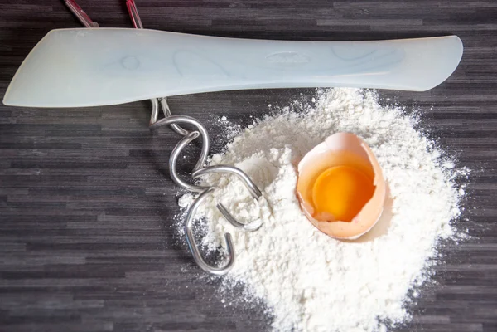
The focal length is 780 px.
**i need the depth for point [89, 279]
Answer in mm. Reply in plain English.**
Looking through the camera, point [89, 279] is about 394 millimeters away.

**Checking: how far is point [275, 54] from my camera right now? Answer in mm. Reply in plain English.**
The distance from the camera to point [275, 54] comes out to 420 millimeters.

**Estimate the camera's range to the cracked egg shell near [341, 187]. Answer in mm. Reply in plain English.**
The cracked egg shell near [341, 187] lies at roughly 387 millimeters from the camera.

**From the camera, how far is the egg yolk near [341, 192]? Answer in mm. Reply in plain English.**
The depth of the egg yolk near [341, 192] is 386 millimeters.

